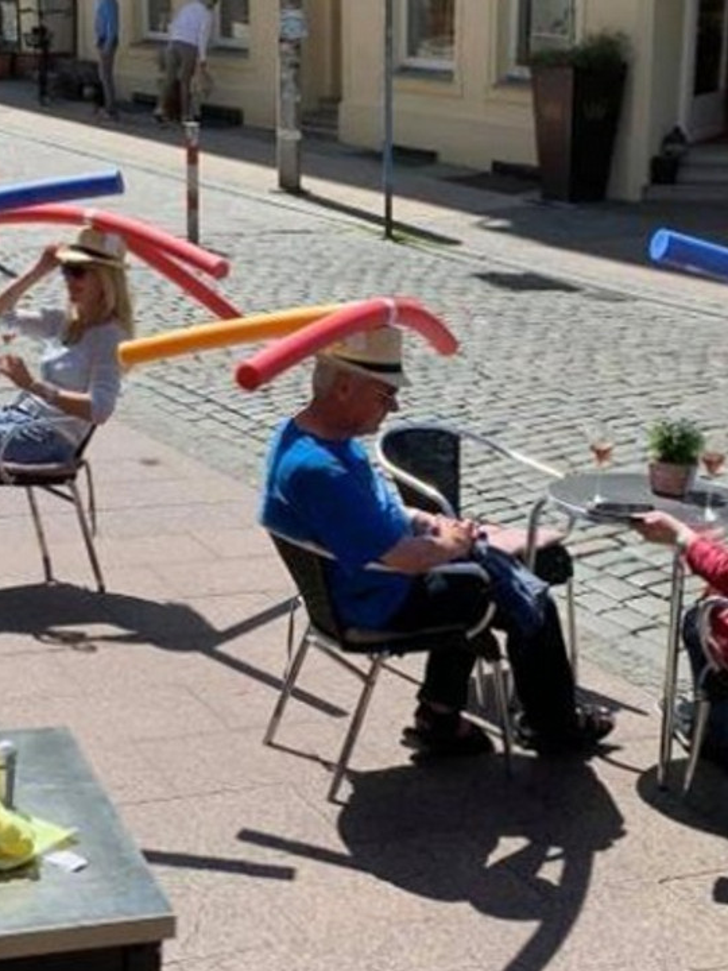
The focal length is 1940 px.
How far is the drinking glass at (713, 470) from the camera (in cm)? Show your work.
Edge pixels: (705, 439), (705, 517)
Real size ≈ 23.7 cm
Size in pixels = 517 - 439 = 78 px
Depth = focal length × real size / size in pixels = 1940 × 23.7 / 78 = 589.5 cm
